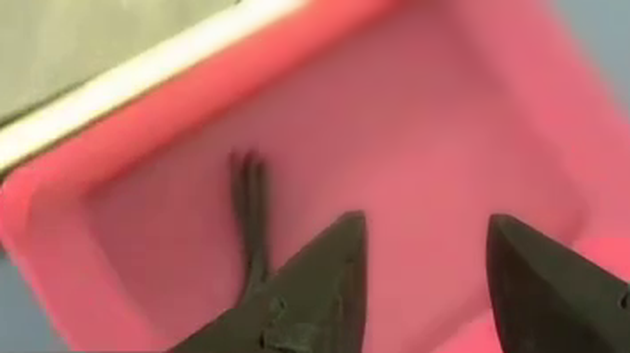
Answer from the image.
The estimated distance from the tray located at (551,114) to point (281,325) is 279 mm.
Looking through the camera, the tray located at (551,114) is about 304 mm away.
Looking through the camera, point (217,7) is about 1230 mm away.
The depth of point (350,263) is 82 mm.
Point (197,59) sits 290 mm from the camera.
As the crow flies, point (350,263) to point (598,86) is 233 mm.
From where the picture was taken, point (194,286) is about 313 mm away.
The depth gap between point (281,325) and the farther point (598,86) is 200 mm.
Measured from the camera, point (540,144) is 321 mm away.
